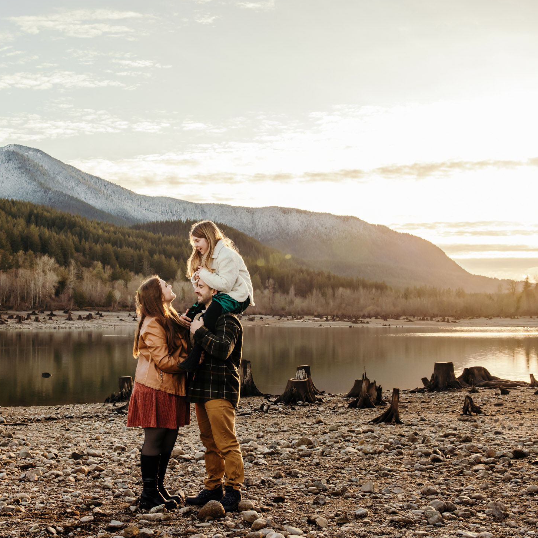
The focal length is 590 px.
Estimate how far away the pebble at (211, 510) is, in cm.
550.0
